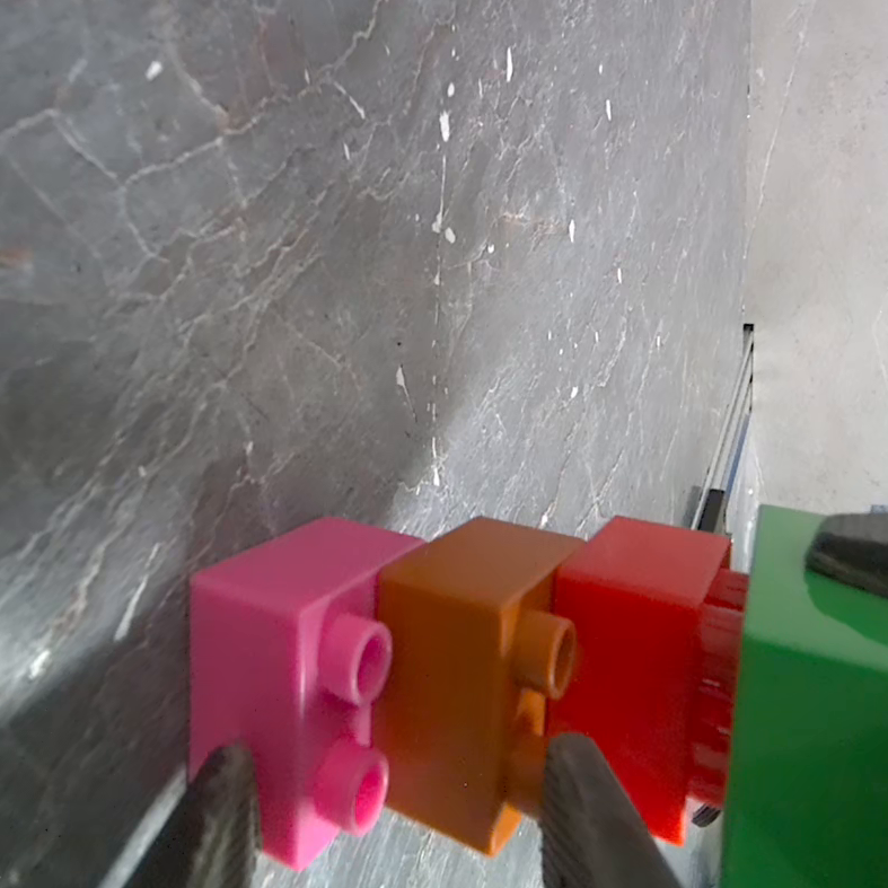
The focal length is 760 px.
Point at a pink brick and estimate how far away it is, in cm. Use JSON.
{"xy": [293, 651], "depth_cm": 9.0}
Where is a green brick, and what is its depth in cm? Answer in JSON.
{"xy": [842, 697], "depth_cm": 8.0}
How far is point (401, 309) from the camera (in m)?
0.142
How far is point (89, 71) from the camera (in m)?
0.081
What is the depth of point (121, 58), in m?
0.084
